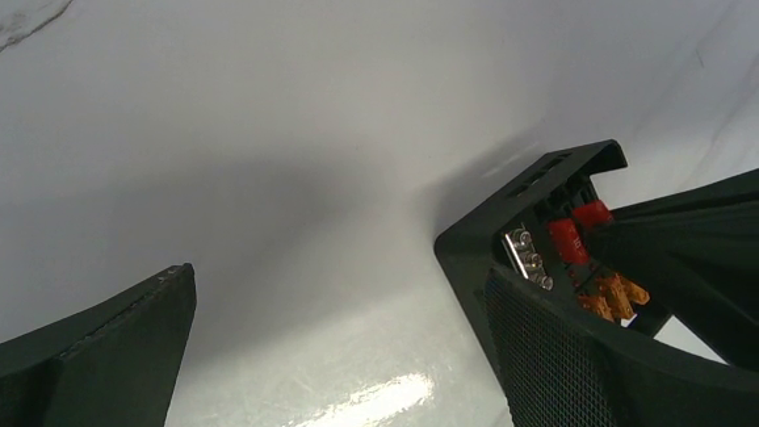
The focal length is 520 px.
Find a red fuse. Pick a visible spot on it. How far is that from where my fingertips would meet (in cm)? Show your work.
Where the fingertips would meet: at (317, 271), depth ≈ 15.0 cm
Red fuse: at (562, 230), depth ≈ 19.8 cm
Ahead = object depth - fingertip depth = 19.8 - 15.0 = 4.8 cm
Right of the fingertips ≈ 9.3 cm
Down from the fingertips ≈ -1.0 cm
Straight-line distance = sqrt(ahead^2 + right^2 + down^2) = sqrt(4.8^2 + 9.3^2 + (-1.0)^2) = 10.5 cm
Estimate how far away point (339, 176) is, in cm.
19.2
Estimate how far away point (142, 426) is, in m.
0.11
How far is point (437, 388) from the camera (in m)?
0.21
